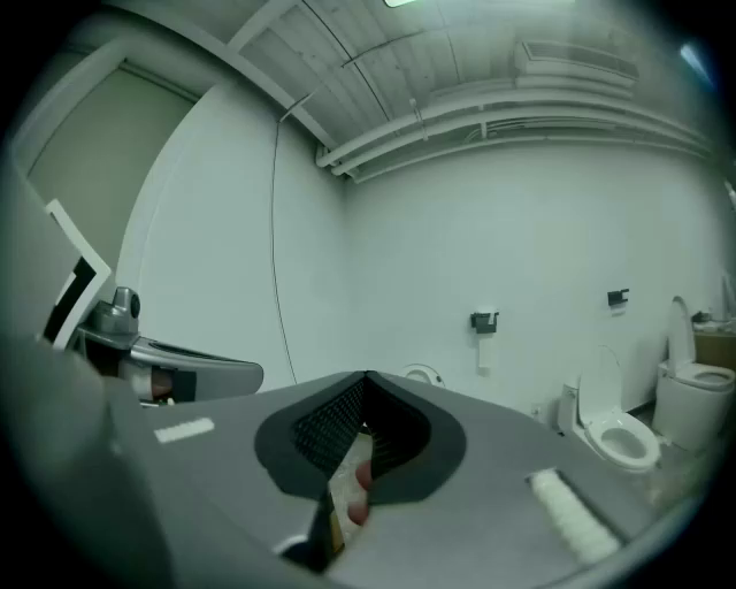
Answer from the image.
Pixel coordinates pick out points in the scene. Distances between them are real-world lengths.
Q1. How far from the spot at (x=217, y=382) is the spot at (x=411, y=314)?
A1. ~1.309 meters

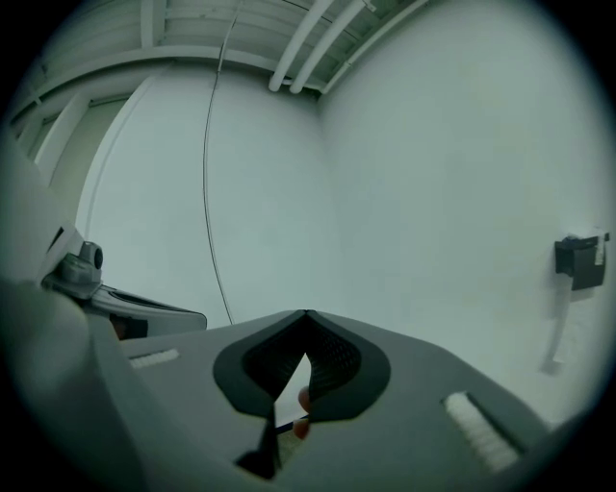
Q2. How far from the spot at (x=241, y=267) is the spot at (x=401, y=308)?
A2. ~0.783 meters

